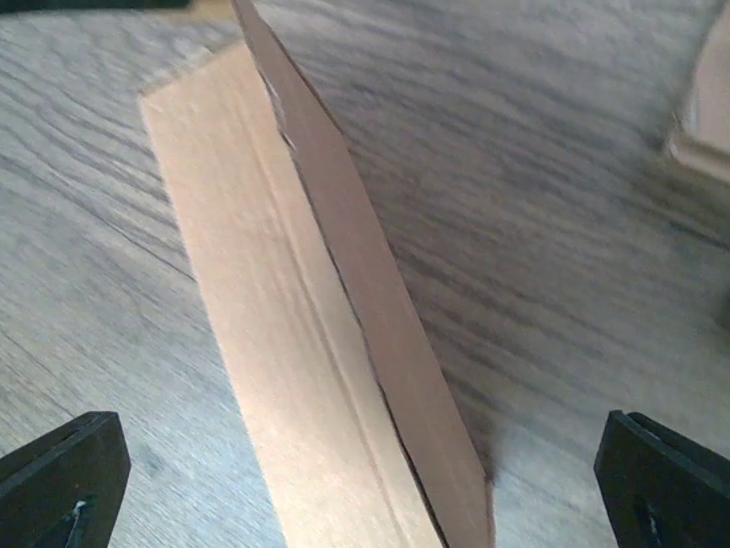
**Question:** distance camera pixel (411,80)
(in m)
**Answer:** 0.249 meters

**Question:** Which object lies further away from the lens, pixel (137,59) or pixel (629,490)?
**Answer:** pixel (137,59)

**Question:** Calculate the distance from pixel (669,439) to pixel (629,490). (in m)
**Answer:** 0.016 meters

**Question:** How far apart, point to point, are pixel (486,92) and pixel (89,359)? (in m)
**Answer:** 0.246 meters

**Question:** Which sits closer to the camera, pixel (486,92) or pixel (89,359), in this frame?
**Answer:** pixel (486,92)

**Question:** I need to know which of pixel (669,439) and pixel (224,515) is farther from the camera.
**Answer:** pixel (224,515)

